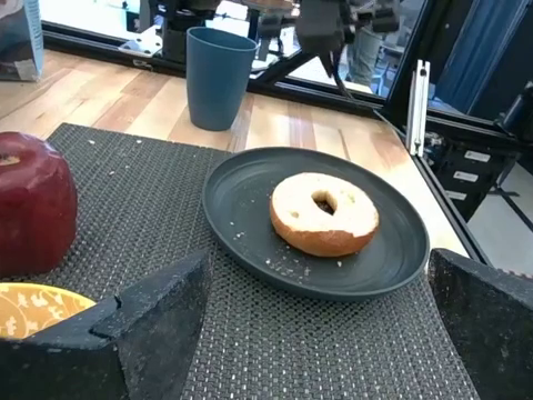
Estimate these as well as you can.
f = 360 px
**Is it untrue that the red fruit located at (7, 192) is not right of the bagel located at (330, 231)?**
No.

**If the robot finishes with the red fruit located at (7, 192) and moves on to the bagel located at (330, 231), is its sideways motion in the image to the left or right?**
Right.

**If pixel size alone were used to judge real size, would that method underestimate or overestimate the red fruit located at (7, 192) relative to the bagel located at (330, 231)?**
Overestimate.

